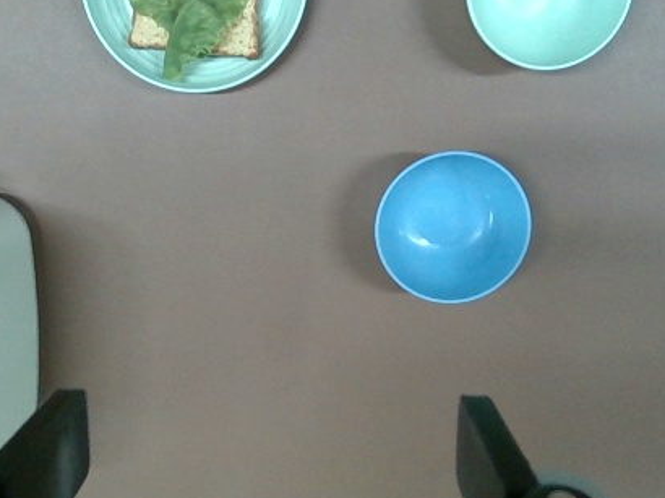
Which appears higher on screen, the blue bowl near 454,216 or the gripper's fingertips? The blue bowl near 454,216.
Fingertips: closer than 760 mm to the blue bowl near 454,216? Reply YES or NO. YES.
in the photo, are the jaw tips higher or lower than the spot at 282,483 Higher.
